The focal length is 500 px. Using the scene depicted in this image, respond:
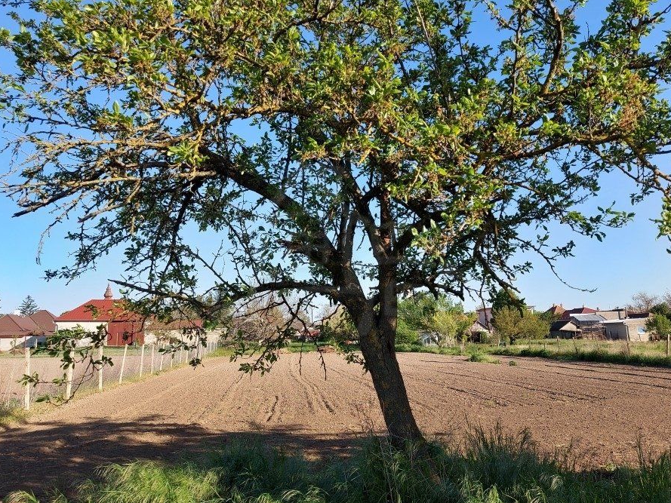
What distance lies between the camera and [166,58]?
4275 millimetres

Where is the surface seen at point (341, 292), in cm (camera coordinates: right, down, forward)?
(7, 46, 561)

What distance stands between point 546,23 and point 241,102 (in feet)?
11.0

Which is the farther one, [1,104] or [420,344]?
[420,344]

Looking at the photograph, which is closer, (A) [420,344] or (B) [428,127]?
(B) [428,127]

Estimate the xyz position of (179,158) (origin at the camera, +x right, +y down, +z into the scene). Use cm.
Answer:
(-125, -74, 401)

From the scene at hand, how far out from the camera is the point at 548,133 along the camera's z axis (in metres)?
4.32

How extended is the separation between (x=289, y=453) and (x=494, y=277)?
4883mm

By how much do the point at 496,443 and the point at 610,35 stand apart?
16.3 ft

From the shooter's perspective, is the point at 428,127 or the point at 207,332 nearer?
the point at 428,127

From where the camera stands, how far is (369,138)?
14.9 feet

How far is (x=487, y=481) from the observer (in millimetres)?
4875

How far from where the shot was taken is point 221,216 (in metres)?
5.38

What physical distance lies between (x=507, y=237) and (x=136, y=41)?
4117 mm

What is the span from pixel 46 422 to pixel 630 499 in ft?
46.5

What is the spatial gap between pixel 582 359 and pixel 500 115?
3140cm

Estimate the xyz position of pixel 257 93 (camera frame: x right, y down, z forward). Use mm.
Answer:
(-792, -1591, 5060)

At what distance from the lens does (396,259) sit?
17.3ft

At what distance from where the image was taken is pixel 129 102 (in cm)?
456

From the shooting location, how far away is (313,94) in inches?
177

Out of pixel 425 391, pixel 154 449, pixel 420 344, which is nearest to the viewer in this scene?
pixel 154 449

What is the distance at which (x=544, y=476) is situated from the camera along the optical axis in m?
4.82

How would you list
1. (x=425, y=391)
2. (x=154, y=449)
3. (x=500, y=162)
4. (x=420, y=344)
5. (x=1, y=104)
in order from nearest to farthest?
(x=1, y=104) → (x=500, y=162) → (x=154, y=449) → (x=425, y=391) → (x=420, y=344)
